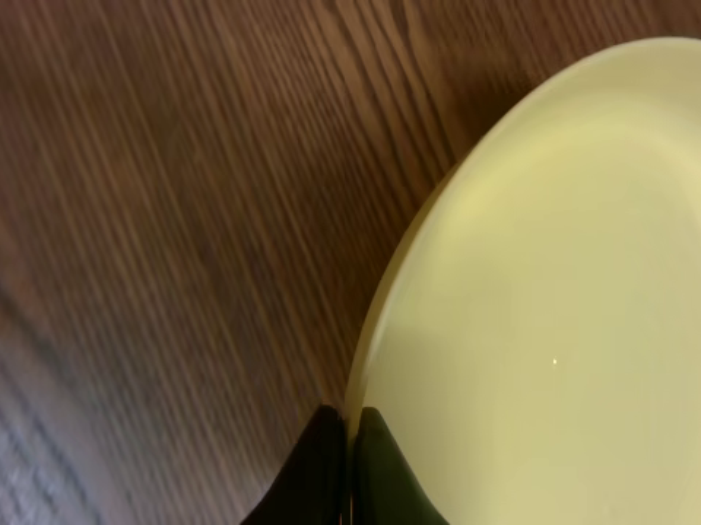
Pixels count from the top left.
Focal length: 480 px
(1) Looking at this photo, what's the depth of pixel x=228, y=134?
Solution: In this image, the depth of pixel x=228, y=134 is roughly 17.0 centimeters.
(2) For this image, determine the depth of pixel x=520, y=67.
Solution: From where the picture was taken, pixel x=520, y=67 is about 19.2 centimeters away.
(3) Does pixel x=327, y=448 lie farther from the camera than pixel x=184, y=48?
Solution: no
